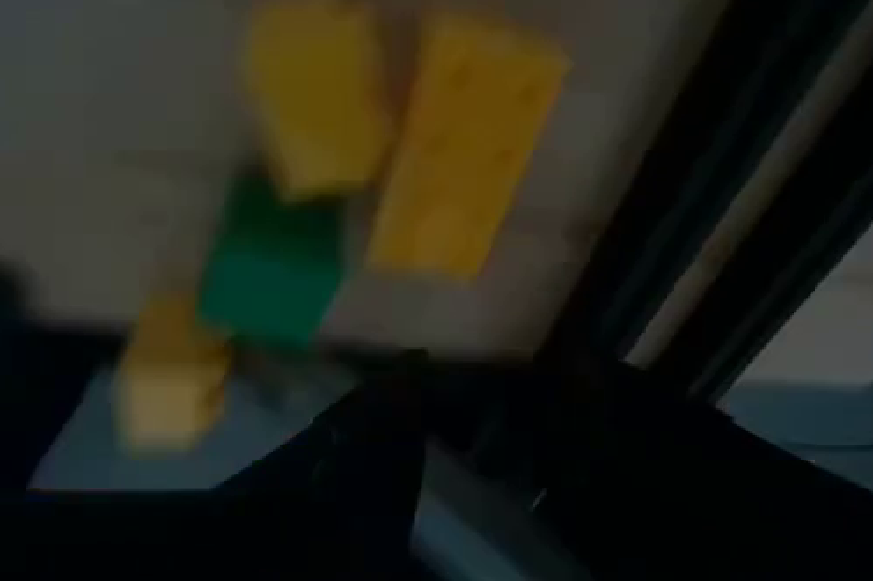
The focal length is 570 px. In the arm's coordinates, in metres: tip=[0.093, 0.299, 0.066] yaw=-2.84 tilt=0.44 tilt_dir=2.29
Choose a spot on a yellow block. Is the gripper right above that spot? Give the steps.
Yellow block: pixel (490, 67)
Going straight down, the gripper lands at: (459, 204)
Error right in the picture ≈ 0.008 m
Error up in the picture ≈ 0.034 m
Picture right, in the arm's axes = (cos(yaw), sin(yaw)) = (cos(-2.84), sin(-2.84)) = (-0.955, -0.297)
Picture up, in the arm's axes = (-sin(yaw), cos(yaw)) = (0.297, -0.955)
Move = error right * picture right + error up * picture up = 0.008 * (-0.955, -0.297) + 0.034 * (0.297, -0.955) = (0.002, -0.035) m
New position = tip + move = (0.093, 0.299) + (0.002, -0.035) = (0.095, 0.264) m
Length of the move = sqrt(0.002^2 + (-0.035)^2) = 0.035 m
Lined up (within 0.02 m)? 0.035 >= 0.02, so no
